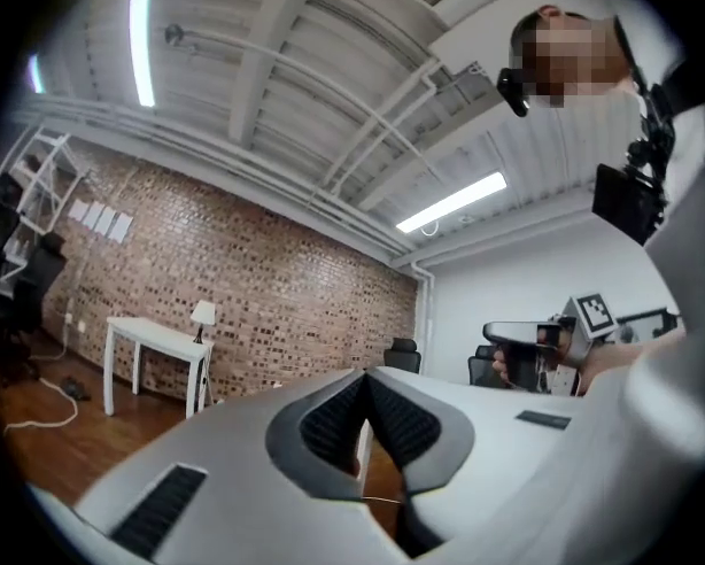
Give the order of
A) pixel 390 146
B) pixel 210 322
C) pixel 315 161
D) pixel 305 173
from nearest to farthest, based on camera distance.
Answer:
1. pixel 210 322
2. pixel 390 146
3. pixel 315 161
4. pixel 305 173

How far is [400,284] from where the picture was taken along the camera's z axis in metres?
3.002

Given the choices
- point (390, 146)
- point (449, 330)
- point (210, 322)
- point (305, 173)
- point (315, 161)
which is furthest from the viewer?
point (449, 330)

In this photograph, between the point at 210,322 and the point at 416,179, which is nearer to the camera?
the point at 210,322

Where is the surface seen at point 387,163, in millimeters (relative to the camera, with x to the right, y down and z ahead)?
(381, -1313, 1670)

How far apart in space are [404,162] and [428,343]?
2.472m

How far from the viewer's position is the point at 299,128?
138.4 centimetres

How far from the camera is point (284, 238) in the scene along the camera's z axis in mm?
1975

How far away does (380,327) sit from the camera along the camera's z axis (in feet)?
8.492

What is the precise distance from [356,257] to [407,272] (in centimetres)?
106.9

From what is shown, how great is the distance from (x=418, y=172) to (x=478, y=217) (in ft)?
4.236

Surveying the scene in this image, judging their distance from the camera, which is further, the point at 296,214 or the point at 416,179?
the point at 296,214

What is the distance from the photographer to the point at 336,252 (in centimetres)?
236.8

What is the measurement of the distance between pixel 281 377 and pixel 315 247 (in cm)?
160.2

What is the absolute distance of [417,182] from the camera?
5.955 ft

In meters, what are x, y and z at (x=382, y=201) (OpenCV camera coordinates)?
(0.415, -1.115, 2.232)

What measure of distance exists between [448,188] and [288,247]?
6.709ft

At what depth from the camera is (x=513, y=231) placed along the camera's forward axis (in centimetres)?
158.7

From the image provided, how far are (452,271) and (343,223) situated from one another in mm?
1933

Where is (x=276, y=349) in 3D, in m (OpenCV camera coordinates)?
(-0.827, 0.728, 1.726)

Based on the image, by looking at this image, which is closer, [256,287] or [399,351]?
[256,287]

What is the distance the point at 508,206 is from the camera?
65.75 inches

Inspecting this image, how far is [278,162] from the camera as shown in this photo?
182.1cm
